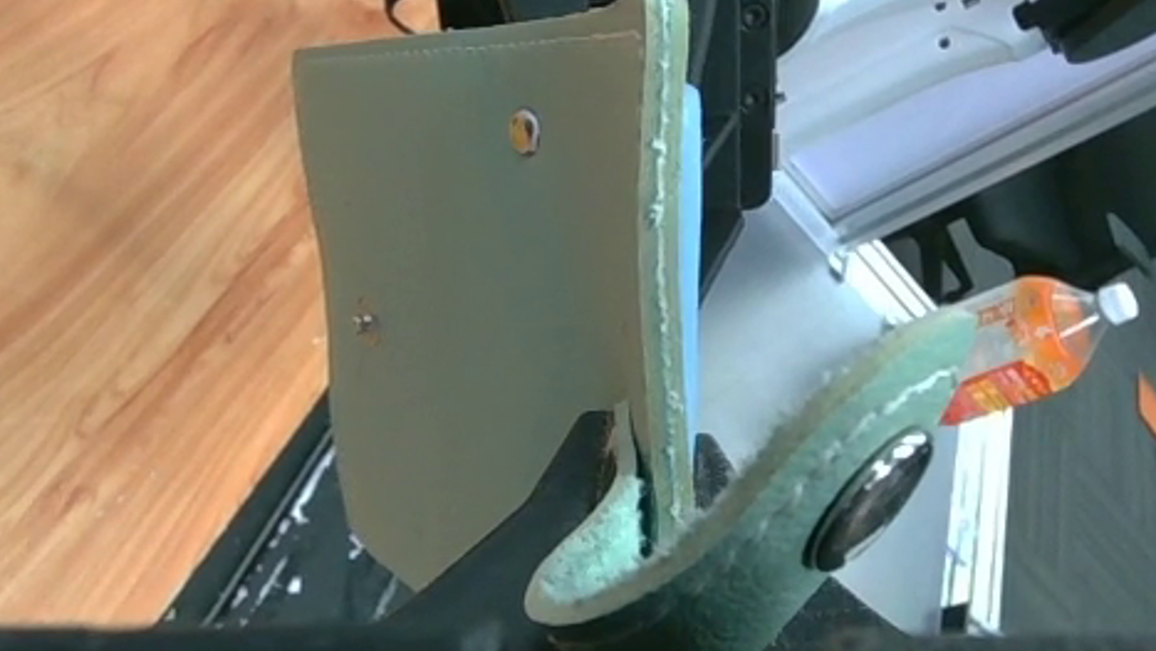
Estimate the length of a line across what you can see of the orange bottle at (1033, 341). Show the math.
Physical size ≈ 9.9 cm
Endpoints: (1014, 283), (1052, 396)
Size in the image = √((1052 − 1014)² + (396 − 283)²) = 119 px
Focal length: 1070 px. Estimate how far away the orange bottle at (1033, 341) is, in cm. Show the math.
Distance from the camera = focal length × physical size / size in the image = 1070 × 9.9 / 119 = 89.0 cm
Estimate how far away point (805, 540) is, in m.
0.070
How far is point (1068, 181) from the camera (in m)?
2.539
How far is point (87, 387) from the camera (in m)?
0.462
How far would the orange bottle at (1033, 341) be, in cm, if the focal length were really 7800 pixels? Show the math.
Distance from the camera = focal length × physical size / size in the image = 7800 × 9.9 / 119 = 648.9 cm
